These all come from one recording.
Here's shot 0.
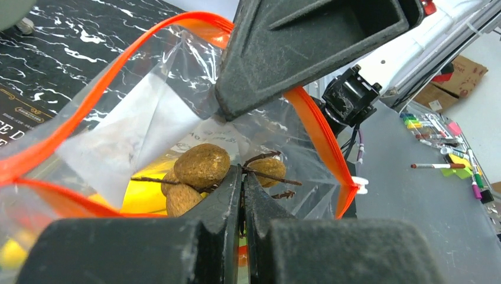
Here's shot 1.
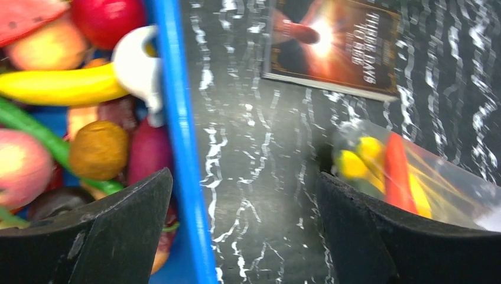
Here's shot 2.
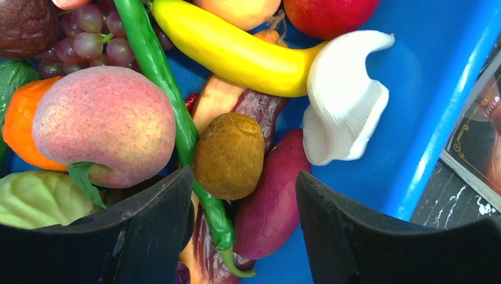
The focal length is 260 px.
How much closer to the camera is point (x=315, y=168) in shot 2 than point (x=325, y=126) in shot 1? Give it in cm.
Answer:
18.2cm
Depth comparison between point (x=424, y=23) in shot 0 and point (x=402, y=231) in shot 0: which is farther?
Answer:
point (x=424, y=23) in shot 0
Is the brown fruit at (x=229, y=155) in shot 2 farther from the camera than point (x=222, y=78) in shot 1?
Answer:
no
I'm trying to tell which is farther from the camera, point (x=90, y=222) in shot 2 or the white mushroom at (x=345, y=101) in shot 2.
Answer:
the white mushroom at (x=345, y=101) in shot 2
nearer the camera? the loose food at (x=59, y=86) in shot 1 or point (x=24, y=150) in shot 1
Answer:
point (x=24, y=150) in shot 1
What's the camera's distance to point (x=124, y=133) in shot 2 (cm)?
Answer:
~12.3cm
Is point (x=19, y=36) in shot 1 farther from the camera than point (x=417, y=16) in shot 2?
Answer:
yes
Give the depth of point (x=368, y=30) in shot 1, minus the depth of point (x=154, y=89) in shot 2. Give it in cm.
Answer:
24.0cm
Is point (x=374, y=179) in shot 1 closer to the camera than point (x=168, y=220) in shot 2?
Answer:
no
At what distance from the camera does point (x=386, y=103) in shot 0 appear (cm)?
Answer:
~74.0cm
